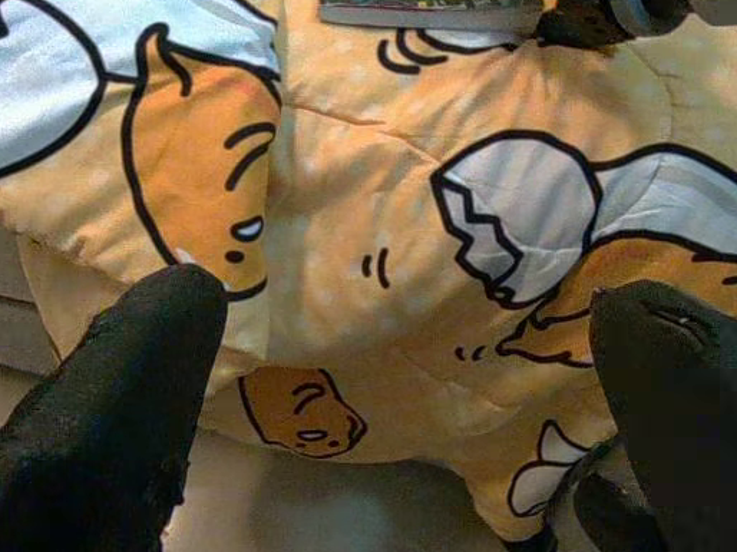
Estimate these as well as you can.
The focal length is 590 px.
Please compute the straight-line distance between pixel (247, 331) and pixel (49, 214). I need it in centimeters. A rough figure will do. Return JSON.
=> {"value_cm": 13}
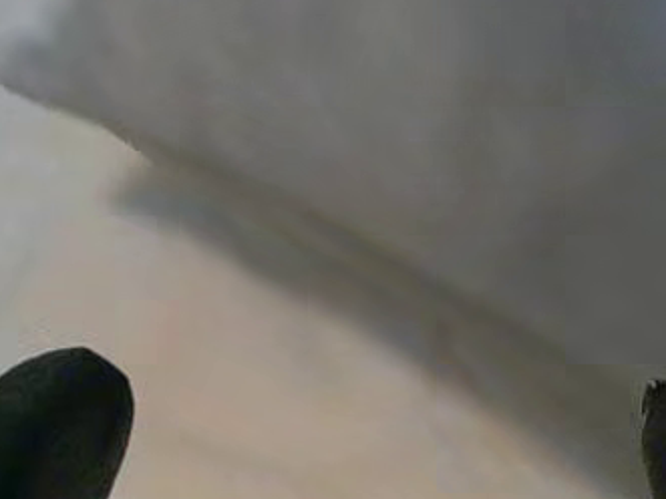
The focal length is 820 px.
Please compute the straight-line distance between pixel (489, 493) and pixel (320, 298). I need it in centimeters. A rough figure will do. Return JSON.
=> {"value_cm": 9}
